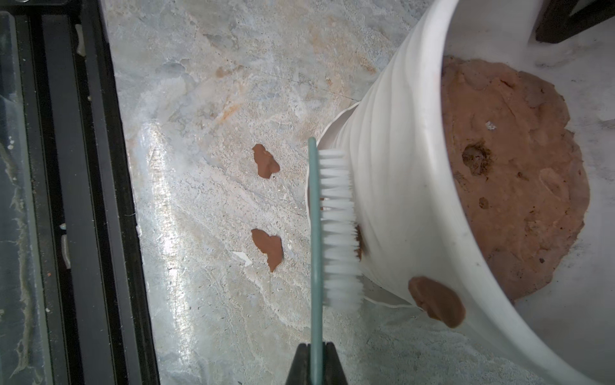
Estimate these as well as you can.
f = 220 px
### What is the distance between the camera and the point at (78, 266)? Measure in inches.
7.1 inches

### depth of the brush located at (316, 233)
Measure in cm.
8.6 centimeters

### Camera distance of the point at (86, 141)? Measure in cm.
18.2 centimeters

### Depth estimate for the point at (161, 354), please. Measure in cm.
19.7 centimeters

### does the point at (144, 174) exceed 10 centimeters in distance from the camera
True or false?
true

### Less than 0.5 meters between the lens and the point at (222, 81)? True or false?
true

